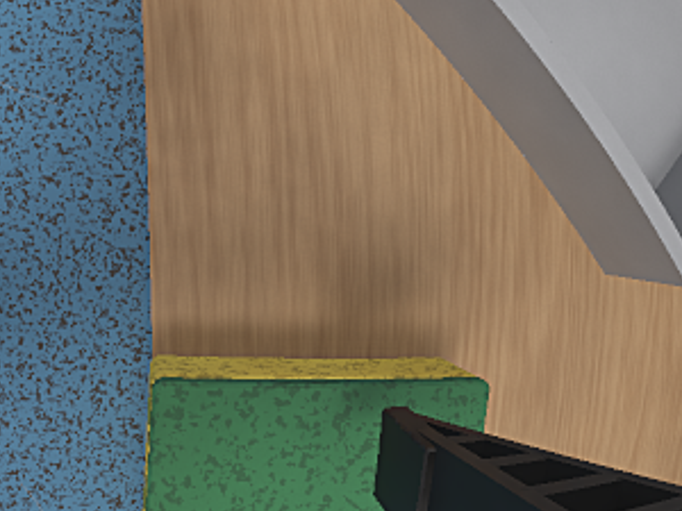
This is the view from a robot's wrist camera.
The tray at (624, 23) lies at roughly 0.229 metres from the camera.
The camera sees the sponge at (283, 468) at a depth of 0.173 metres.
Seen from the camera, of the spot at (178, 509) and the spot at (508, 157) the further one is the spot at (508, 157).
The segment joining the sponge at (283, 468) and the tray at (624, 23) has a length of 0.188 metres.
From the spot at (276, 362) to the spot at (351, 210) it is 0.050 metres.
